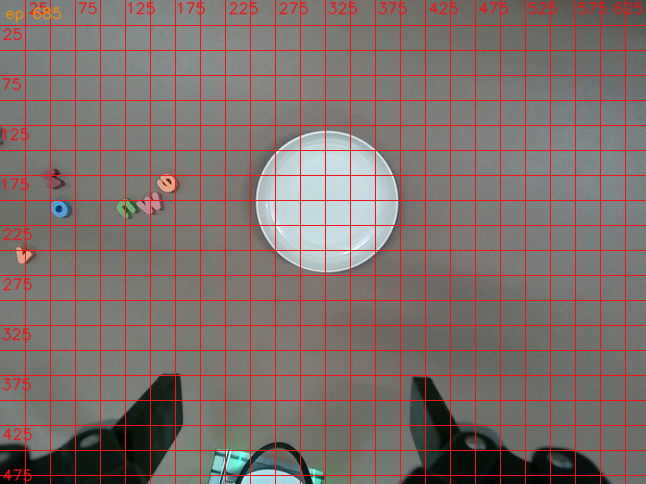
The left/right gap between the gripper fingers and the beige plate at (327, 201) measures 1.8 cm to the right.
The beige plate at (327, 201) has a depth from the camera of 56.4 cm.
